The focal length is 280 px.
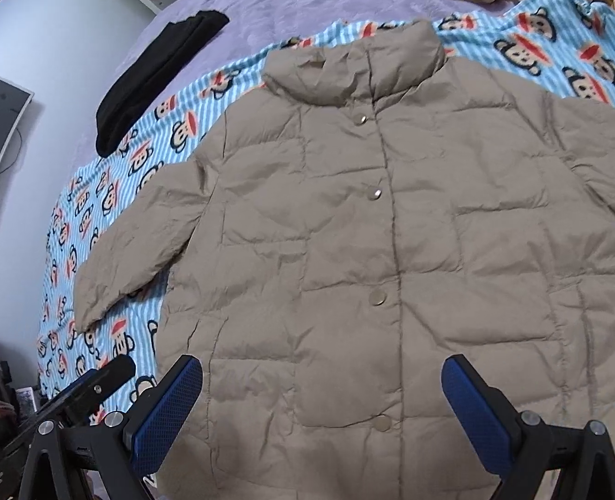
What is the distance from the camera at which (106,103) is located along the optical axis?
61.6cm

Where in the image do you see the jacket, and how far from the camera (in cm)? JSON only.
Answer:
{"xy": [374, 248], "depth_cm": 24.2}

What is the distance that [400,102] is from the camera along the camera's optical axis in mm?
294

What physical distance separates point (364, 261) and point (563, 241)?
18.8 centimetres

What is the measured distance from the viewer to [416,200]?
9.88 inches

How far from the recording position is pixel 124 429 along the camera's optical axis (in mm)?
61

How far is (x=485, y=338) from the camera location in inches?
7.02

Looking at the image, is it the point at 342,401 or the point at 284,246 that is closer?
the point at 342,401

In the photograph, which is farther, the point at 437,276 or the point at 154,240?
the point at 154,240

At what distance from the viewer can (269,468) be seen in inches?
8.06

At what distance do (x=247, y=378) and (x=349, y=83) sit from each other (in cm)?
33.8

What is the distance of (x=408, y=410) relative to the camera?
18.5cm

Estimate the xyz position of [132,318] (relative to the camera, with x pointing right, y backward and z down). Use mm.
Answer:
(-279, -379, 100)

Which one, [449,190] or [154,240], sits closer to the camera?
[449,190]

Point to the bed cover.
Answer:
(282,3)

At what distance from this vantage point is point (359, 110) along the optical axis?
0.305 meters

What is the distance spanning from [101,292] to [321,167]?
442 mm

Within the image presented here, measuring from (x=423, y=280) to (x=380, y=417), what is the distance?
0.117 meters

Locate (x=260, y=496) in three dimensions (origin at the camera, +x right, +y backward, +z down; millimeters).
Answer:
(-50, -197, 238)
